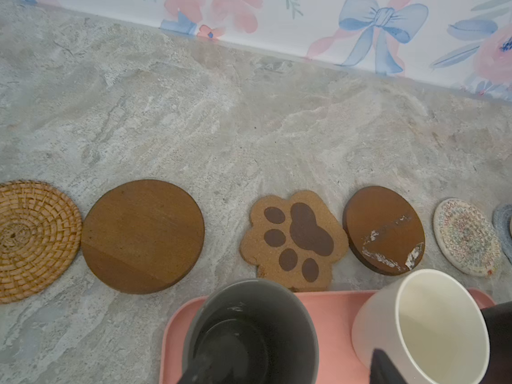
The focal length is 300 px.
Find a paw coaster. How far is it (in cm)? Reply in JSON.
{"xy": [294, 242], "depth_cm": 33.1}
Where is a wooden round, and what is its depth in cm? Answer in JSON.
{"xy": [144, 229], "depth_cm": 29.1}
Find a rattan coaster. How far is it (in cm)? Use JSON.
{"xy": [6, 240], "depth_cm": 26.0}
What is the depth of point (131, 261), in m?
0.275
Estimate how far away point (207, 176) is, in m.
0.344
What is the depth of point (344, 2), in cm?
44.4
